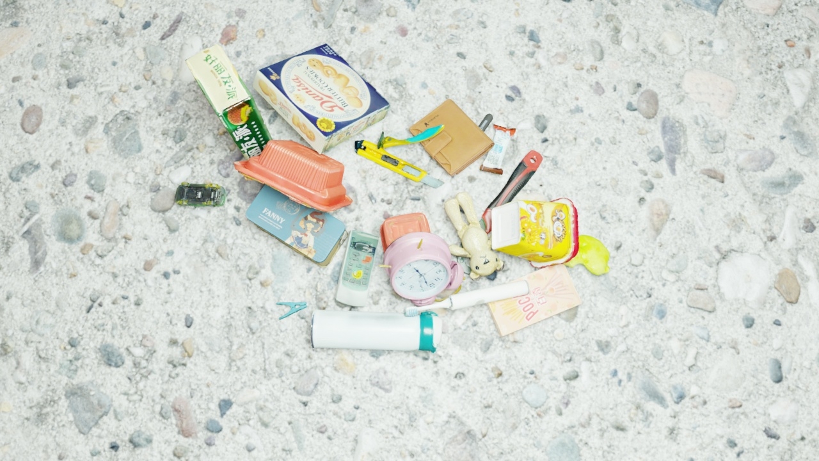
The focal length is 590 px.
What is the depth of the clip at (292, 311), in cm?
104.7
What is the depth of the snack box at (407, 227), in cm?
104.6
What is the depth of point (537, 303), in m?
1.037
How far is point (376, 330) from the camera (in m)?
0.980
